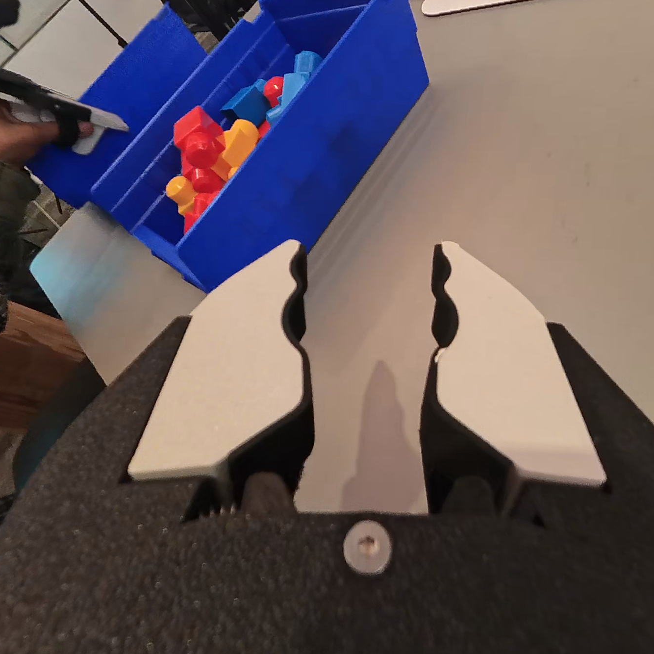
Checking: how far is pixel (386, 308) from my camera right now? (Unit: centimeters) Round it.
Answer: 27
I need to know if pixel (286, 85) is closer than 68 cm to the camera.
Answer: Yes.
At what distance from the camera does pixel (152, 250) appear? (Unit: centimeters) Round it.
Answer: 39
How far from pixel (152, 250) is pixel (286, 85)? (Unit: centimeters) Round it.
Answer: 20
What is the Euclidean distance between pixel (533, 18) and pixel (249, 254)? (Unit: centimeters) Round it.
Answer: 33
